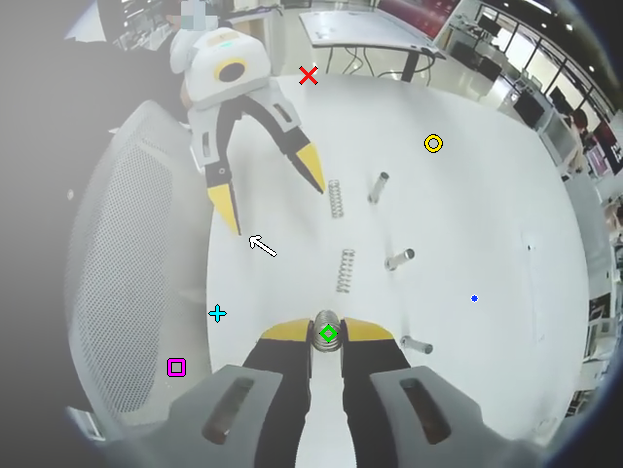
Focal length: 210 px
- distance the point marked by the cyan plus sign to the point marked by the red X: 53.7 cm
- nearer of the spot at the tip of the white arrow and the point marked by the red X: the spot at the tip of the white arrow
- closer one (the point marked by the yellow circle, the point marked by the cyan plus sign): the point marked by the cyan plus sign
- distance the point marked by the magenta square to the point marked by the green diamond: 22.6 cm
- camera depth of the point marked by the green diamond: 10.7 cm
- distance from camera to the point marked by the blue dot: 23.2 cm
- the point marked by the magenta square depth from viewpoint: 16.8 cm
